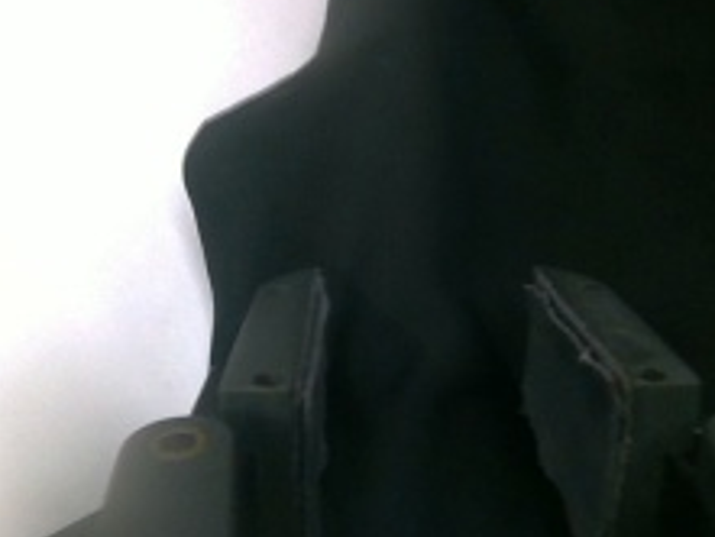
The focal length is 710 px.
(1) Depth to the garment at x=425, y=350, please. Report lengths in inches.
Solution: About 5.2 inches from the camera.
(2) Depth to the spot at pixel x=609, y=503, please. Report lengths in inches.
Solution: About 2.9 inches from the camera.
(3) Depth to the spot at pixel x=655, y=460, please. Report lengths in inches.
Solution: About 2.9 inches from the camera.
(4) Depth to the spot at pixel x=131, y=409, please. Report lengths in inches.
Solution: About 5.2 inches from the camera.
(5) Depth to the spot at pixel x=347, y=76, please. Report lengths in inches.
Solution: About 6.2 inches from the camera.
